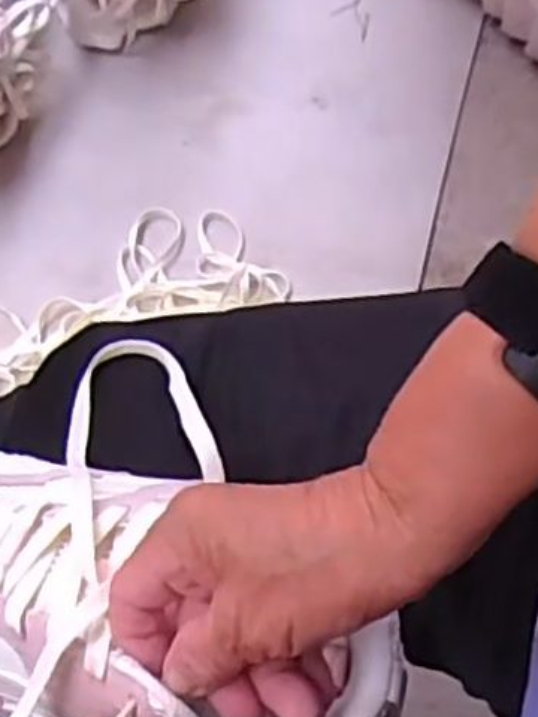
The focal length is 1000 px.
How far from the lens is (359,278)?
875 millimetres

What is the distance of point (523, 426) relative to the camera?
289mm

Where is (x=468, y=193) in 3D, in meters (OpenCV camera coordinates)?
(0.170, -0.139, 0.905)

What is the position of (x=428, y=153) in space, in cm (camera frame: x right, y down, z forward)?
(13.8, -17.7, 92.3)

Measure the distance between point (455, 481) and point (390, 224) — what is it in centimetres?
62.4

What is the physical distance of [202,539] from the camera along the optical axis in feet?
1.02

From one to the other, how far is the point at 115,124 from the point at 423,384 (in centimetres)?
66.8

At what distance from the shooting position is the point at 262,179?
893 millimetres

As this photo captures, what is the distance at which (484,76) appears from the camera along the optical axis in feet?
3.10

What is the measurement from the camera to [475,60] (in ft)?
3.12

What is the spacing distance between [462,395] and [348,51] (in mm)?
723

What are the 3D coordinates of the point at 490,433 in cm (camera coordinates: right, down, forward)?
(6.3, 2.2, 29.1)

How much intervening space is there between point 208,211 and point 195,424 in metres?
0.50

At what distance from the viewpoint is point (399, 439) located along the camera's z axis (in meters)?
0.30

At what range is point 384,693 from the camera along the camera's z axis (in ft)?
1.20

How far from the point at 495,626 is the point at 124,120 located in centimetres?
63.6

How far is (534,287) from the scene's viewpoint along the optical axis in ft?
0.95

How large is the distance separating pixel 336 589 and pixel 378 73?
73.5 centimetres
